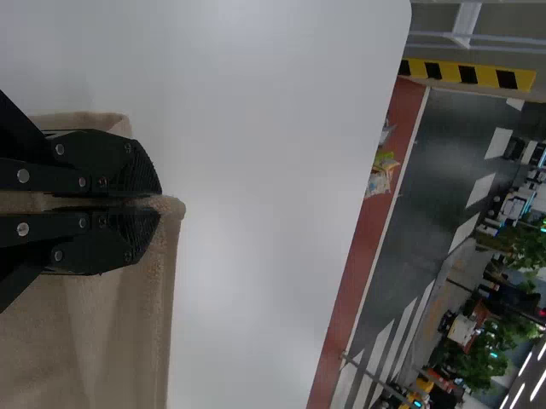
Question: For the log: distance between pixel [436, 174] and pixel [386, 277]? I need it in m.
Answer: 1.3 m

Question: Pixel [321, 393] is how far from the camera? I need it in m.
Answer: 3.5 m

Question: Tell me how far it is between pixel [421, 153] and pixel [405, 332]. I need it in m.
Answer: 3.9 m

Question: Distance from pixel [321, 393] to pixel [508, 329]? I need it in m.
Answer: 10.6 m

Question: Let me know the depth of pixel [405, 332]. I need it in m.
Answer: 5.9 m

